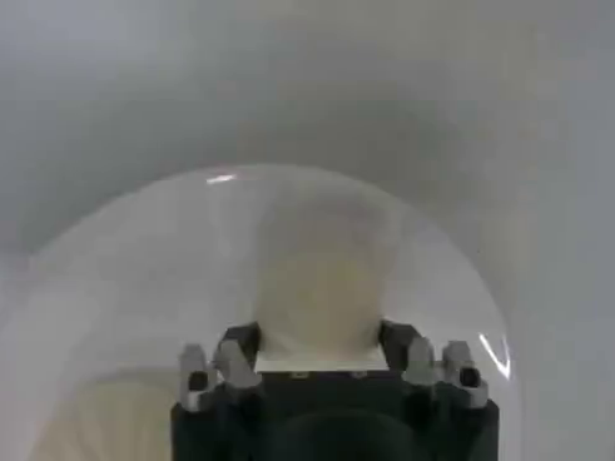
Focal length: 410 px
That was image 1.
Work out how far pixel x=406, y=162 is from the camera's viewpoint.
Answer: 241 millimeters
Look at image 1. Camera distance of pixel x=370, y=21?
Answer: 232 millimeters
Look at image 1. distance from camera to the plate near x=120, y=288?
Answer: 202 millimeters
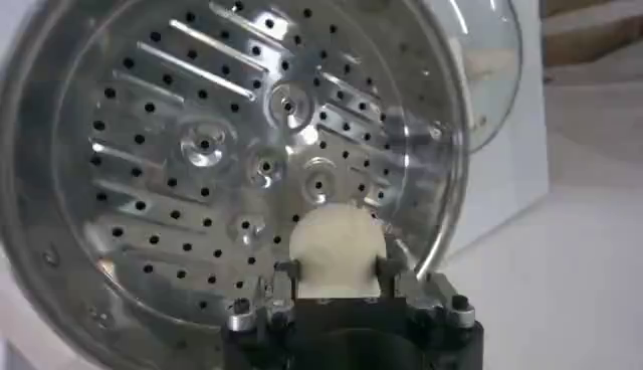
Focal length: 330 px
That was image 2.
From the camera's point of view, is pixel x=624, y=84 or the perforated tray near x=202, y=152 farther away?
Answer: pixel x=624, y=84
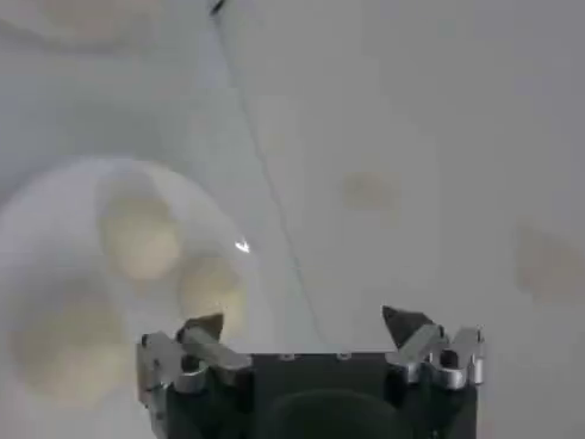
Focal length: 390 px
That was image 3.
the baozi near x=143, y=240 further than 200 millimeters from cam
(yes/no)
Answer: yes
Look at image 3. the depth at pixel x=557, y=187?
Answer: 422 millimeters
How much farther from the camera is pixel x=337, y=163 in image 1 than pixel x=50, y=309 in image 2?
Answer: 62 millimeters
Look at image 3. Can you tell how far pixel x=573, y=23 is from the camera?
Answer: 396 millimeters
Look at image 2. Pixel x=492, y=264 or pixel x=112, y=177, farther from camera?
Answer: pixel x=492, y=264
